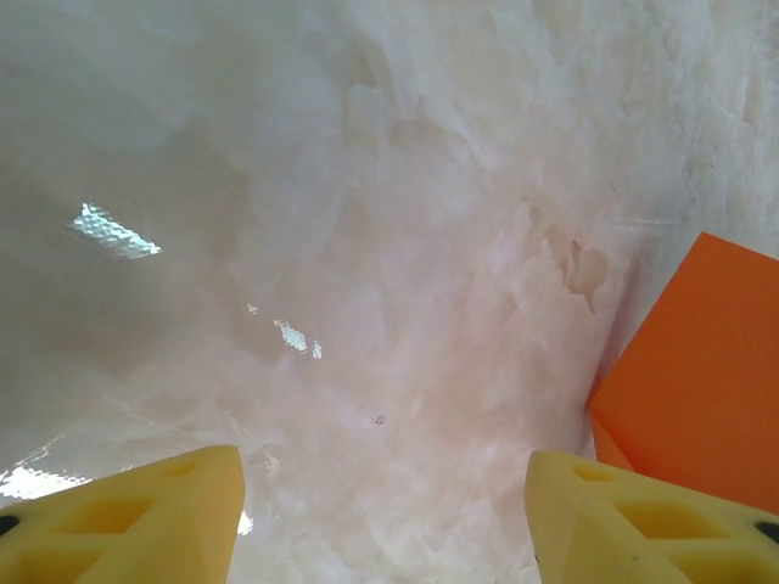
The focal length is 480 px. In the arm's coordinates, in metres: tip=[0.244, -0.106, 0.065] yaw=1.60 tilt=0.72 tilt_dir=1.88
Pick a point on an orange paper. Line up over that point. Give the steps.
Orange paper: at (701, 365)
Where the gripper would land: (259, 376)
Offset right in the image ≈ 0.177 m
Offset up in the image ≈ -0.027 m (measured parallel to the ground, though from here the point appears above the landing spot)
Image right, in the arm's axes = (cos(yaw), sin(yaw)) = (cos(1.60), sin(1.60)) = (-0.029, 1.000)
Image up, in the arm's axes = (-sin(yaw), cos(yaw)) = (-1.000, -0.029)
Move = offset right * image right + offset up * image up = 0.177 * (-0.029, 1.000) + (-0.027) * (-1.000, -0.029) = (0.022, 0.178) m
Goal = tip + move = (0.244, -0.106) + (0.022, 0.178) = (0.266, 0.072) m
Length of the move = sqrt(0.022^2 + 0.178^2) = 0.179 m
Lined up to begin with (within 0.02 m)? 0.179 >= 0.02, so no
